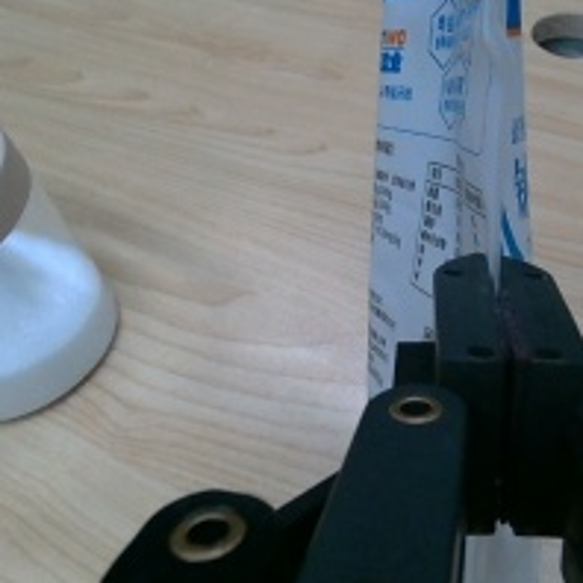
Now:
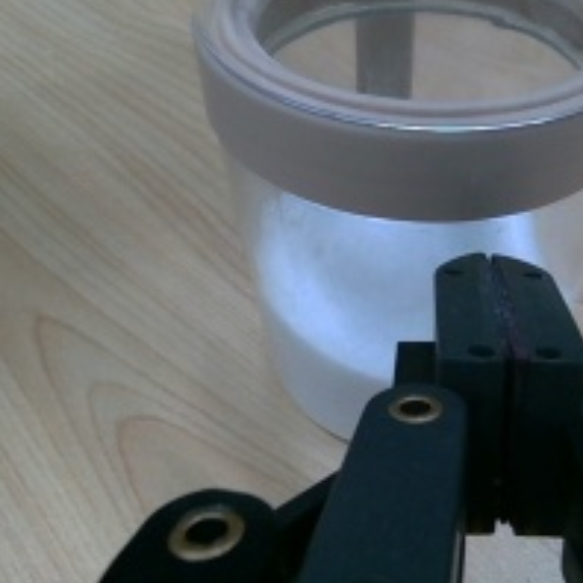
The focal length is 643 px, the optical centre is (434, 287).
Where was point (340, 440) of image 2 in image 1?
out of view
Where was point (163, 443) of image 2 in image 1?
out of view
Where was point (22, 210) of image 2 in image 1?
out of view
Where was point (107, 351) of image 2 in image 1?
out of view
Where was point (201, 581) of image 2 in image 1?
on the gripper
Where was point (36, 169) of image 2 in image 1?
out of view
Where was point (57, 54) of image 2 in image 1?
out of view
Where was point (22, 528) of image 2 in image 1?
out of view
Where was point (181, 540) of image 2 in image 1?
on the gripper
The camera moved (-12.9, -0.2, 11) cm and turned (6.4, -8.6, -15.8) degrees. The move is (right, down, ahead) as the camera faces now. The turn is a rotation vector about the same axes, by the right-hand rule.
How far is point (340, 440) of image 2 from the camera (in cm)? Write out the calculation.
Match in image 1: out of view, so can't triangulate
Estimated depth ≈ 15.6 cm
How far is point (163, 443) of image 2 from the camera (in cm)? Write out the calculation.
Match in image 1: out of view, so can't triangulate
Estimated depth ≈ 15.3 cm
